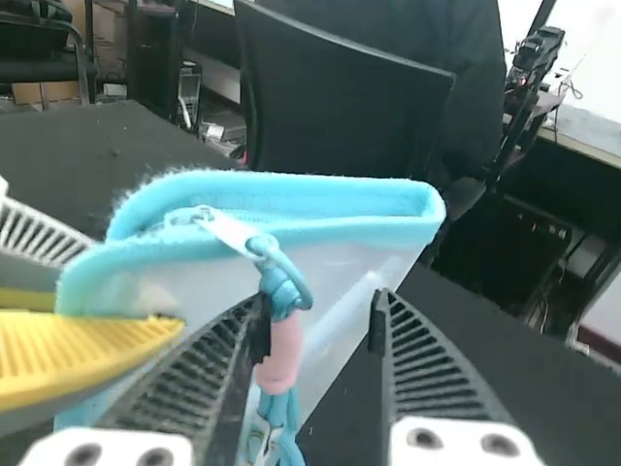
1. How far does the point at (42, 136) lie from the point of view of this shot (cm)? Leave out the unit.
56.4
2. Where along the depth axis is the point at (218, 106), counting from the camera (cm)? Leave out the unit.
274.3
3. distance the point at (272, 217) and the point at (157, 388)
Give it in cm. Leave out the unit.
7.4
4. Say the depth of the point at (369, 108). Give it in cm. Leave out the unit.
75.0
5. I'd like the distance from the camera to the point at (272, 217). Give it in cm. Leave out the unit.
15.5
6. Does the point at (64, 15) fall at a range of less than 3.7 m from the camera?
Yes.
